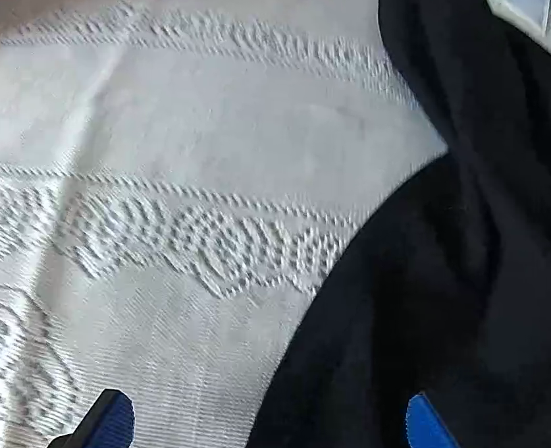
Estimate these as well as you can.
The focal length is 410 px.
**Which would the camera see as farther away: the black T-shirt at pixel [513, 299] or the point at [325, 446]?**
black T-shirt at pixel [513, 299]

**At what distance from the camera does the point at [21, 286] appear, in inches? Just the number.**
5.8

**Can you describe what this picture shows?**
A smooth black piece of fabric lies partly folded on a pale, textured cover with raised patterned bands, with two dark bluish gripper tips visible at the bottom edge.

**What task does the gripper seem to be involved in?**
Handling or folding cloth

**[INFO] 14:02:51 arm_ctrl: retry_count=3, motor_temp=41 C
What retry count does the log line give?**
3 retries

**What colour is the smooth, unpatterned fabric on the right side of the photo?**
Black

